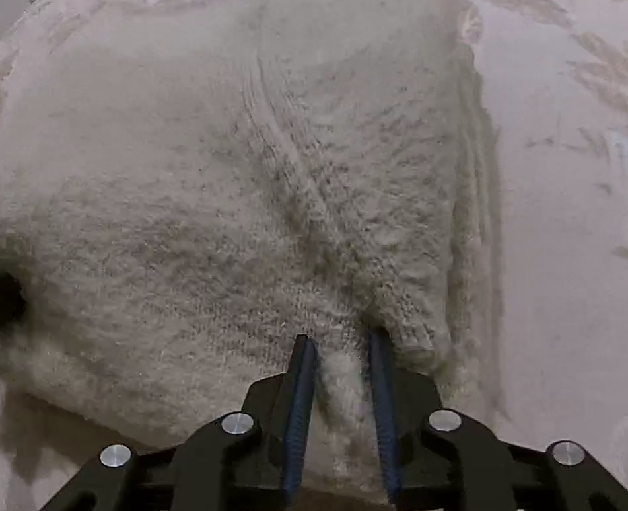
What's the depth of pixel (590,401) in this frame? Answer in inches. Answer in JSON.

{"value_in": 4.9}

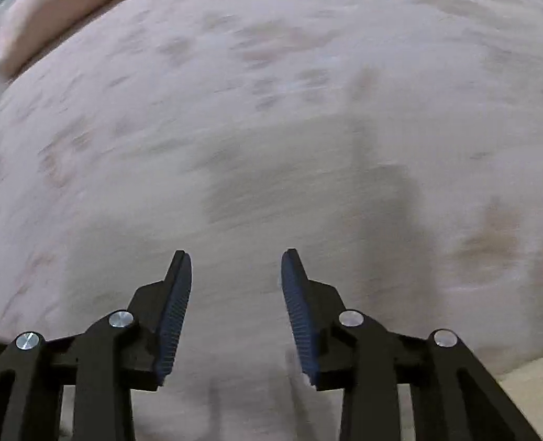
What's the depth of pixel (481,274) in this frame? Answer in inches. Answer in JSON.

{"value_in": 7.5}

